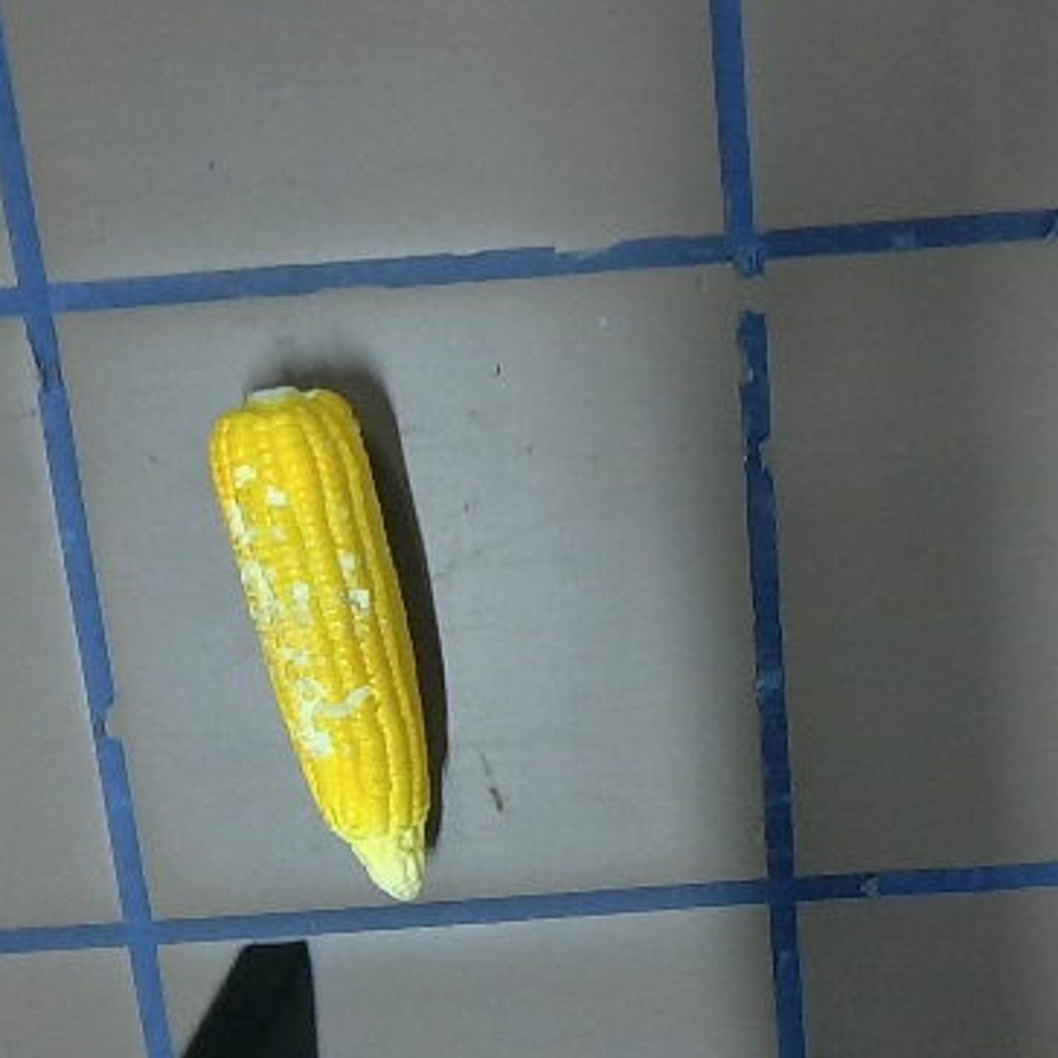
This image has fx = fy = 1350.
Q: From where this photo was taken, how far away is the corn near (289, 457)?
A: 417 mm
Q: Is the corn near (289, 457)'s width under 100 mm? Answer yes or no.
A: Yes
